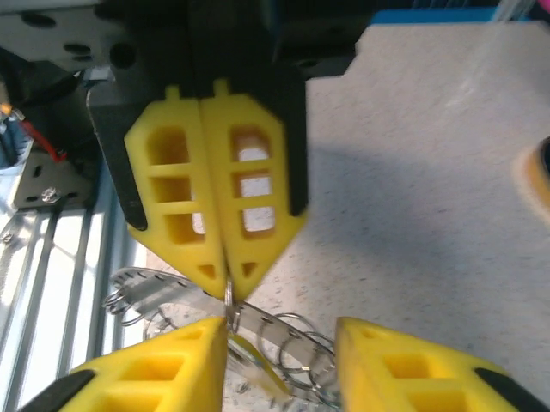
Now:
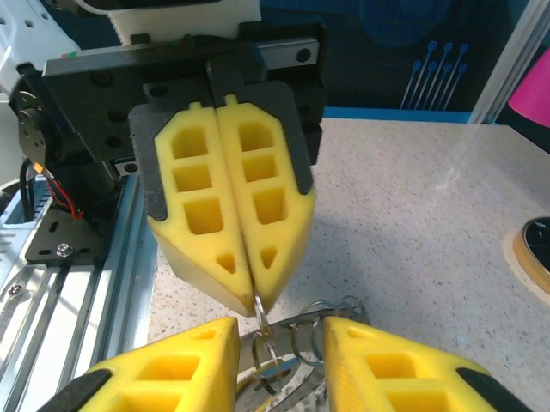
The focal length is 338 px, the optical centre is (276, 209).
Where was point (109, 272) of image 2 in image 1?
[101, 215]
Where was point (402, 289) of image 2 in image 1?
[402, 219]
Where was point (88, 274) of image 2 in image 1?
[80, 217]
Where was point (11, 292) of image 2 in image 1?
[4, 241]
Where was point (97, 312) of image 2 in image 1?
[94, 257]
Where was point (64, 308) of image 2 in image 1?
[62, 253]
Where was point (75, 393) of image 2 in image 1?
on the gripper
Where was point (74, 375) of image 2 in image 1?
[78, 317]
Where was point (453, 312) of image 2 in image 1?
[453, 240]
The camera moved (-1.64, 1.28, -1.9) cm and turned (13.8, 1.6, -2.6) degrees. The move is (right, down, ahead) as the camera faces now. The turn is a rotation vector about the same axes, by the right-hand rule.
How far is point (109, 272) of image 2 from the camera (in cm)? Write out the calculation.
Match in image 1: (101, 215)
Lens distortion: small
With the camera's turn undone = (101, 215) rotated by (-13.8, -1.6, 2.6) degrees = (81, 290)
Shift in x = 81 - 109 = -28 px
Pixels from centre = 81 - 276 = -195 px
Depth = (focal length · move right - pixels from centre · move ahead) / shift = (338 · (-1.64) - (-195) · (-1.9)) / (-28) = (-554.32 - 370.5) / (-28) = -924.82 / (-28) = 33.0 cm
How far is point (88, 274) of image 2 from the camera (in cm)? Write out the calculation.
Match in image 1: (80, 217)
Lens distortion: small
With the camera's turn undone = (80, 217) rotated by (-13.8, -1.6, 2.6) degrees = (58, 292)
Shift in x = 58 - 88 = -30 px
Pixels from centre = 58 - 276 = -218 px
Depth = (focal length · move right - pixels from centre · move ahead) / shift = (338 · (-1.64) - (-218) · (-1.9)) / (-30) = (-554.32 - 414.2) / (-30) = -968.52 / (-30) = 32.3 cm
